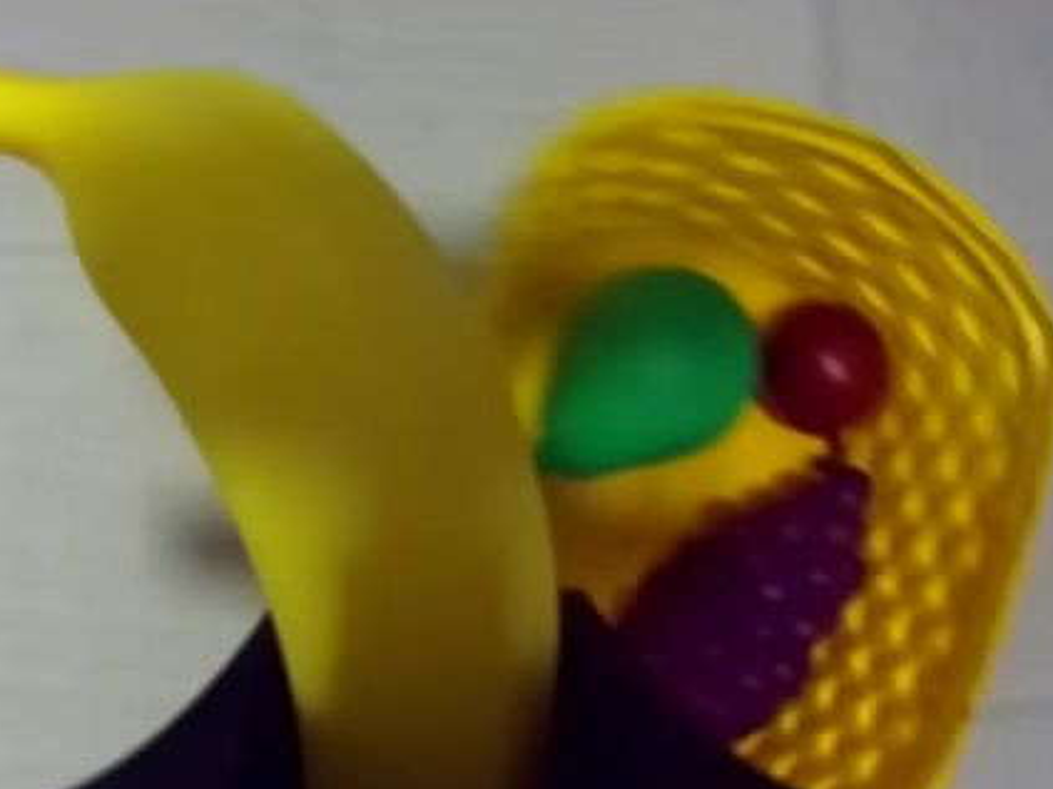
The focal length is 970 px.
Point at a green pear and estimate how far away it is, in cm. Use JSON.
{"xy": [648, 367], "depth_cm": 28.2}
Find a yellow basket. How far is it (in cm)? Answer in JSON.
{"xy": [996, 436], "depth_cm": 27.1}
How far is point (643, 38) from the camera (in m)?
0.349
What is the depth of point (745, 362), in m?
0.288
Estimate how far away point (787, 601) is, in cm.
28.7
